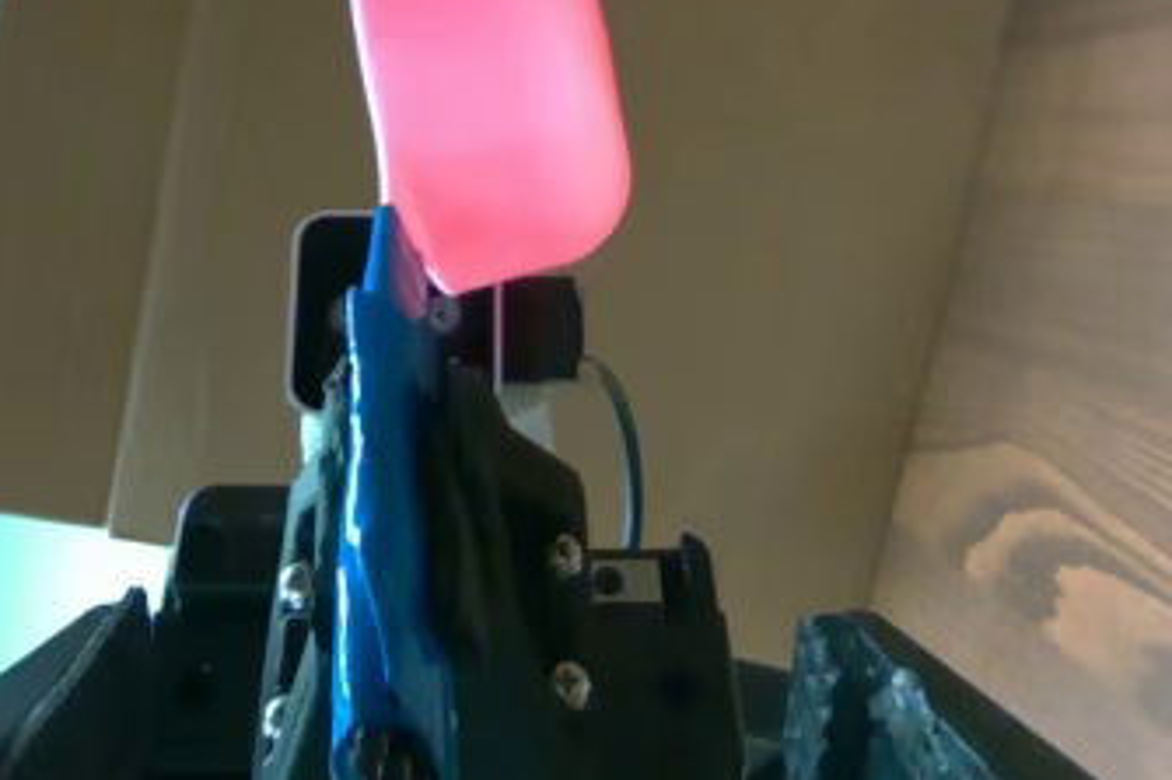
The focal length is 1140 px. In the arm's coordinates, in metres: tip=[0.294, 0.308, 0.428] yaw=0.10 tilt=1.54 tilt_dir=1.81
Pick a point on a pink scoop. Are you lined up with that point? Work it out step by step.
Pink scoop: at (505, 166)
Going straight down, the gripper lands: right of the image
Offset right in the image ≈ 0.002 m
Offset up in the image ≈ 0.082 m
Image right, in the arm's axes = (cos(yaw), sin(yaw)) = (cos(0.10), sin(0.10)) = (0.995, 0.100)
Image up, in the arm's axes = (-sin(yaw), cos(yaw)) = (-0.100, 0.995)
Move = offset right · image right + offset up · image up = 0.002 · (0.995, 0.100) + 0.082 · (-0.100, 0.995) = (-0.006, 0.082) m
Target = tip + move = (0.294, 0.308) + (-0.006, 0.082) = (0.288, 0.390) m
Length of the move = √((-0.006)² + 0.082²) = 0.082 m
Lined up (within 0.02 m)? 0.082 ≥ 0.02, so no
